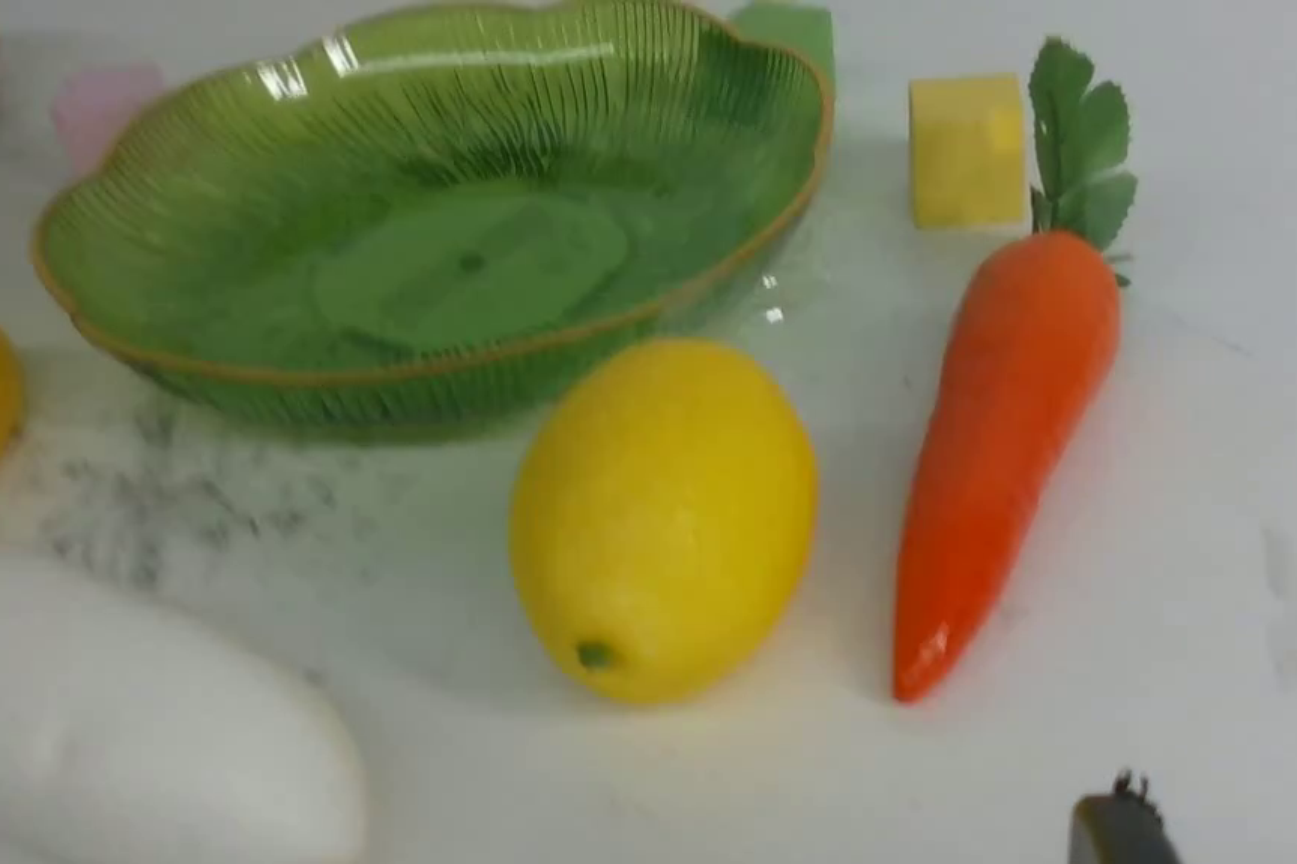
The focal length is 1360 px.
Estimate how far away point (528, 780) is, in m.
0.293
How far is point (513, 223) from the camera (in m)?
0.474
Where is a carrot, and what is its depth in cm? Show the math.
Position in the image: (1037, 320)
Edge pixels: (942, 358), (1088, 404)
Span in the image = √((1088 - 942)² + (404 - 358)²) = 153 px
Real span ≈ 3.7 cm
Depth = focal length · real span / span in the image = 1360 · 3.7 / 153 = 32.9 cm
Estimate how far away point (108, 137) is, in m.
0.498
